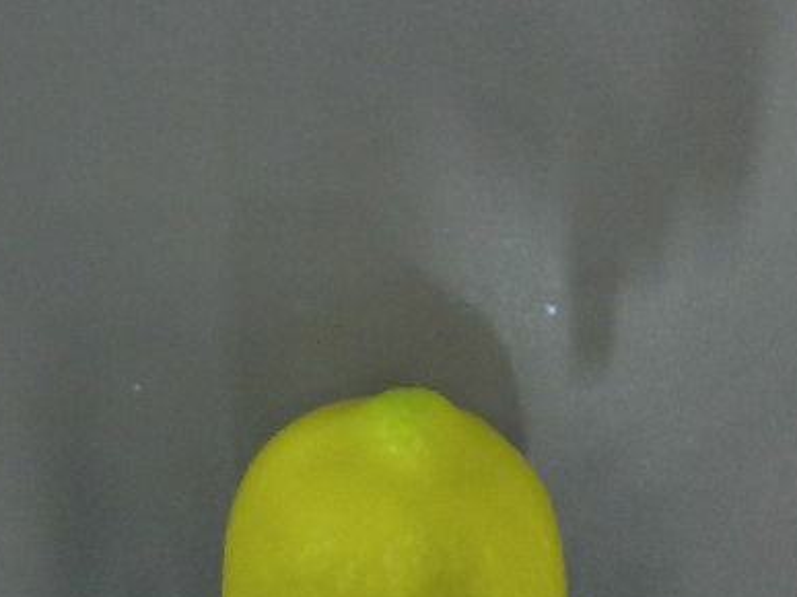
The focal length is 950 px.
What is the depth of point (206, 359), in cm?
20.0
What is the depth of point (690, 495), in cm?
19.9
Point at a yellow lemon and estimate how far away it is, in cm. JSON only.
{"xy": [398, 525], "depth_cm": 15.3}
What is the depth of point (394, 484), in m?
0.157
